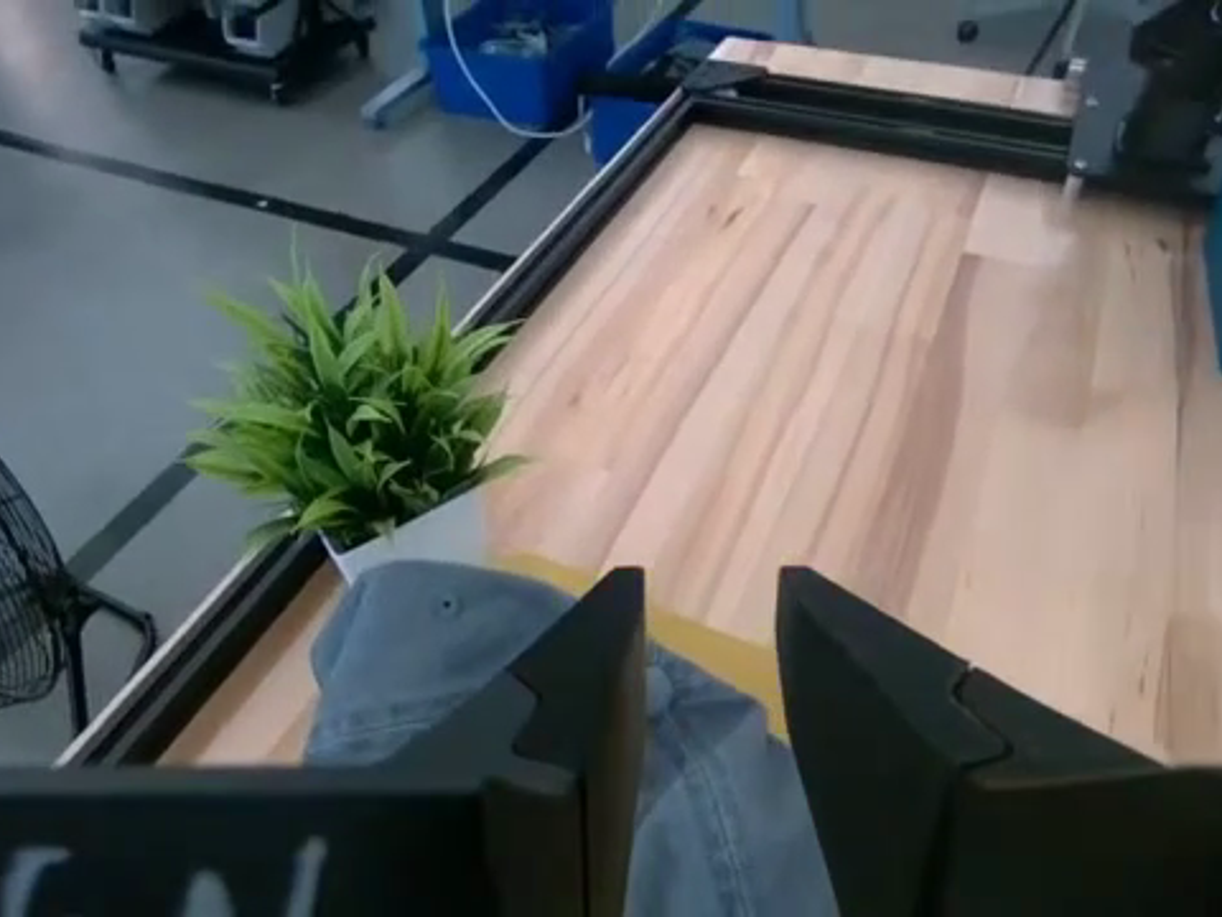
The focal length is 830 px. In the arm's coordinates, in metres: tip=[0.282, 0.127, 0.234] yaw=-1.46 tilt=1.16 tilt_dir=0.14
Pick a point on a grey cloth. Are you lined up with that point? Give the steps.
Grey cloth: at (434, 622)
Where the gripper would land, going straight down: below the picture
Gap right in the picture ≈ -0.079 m
Gap up in the picture ≈ 0.081 m
Picture right, in the arm's axes = (cos(yaw), sin(yaw)) = (cos(-1.46), sin(-1.46)) = (0.111, -0.994)
Picture up, in the arm's axes = (-sin(yaw), cos(yaw)) = (0.994, 0.111)
Move = gap right · picture right + gap up · picture up = -0.079 · (0.111, -0.994) + 0.081 · (0.994, 0.111) = (0.072, 0.088) m
New position = tip + move = (0.282, 0.127) + (0.072, 0.088) = (0.354, 0.215) m
Distance to move = √(0.072² + 0.088²) = 0.114 m
Lined up (within 0.02 m)? 0.114 ≥ 0.02, so no
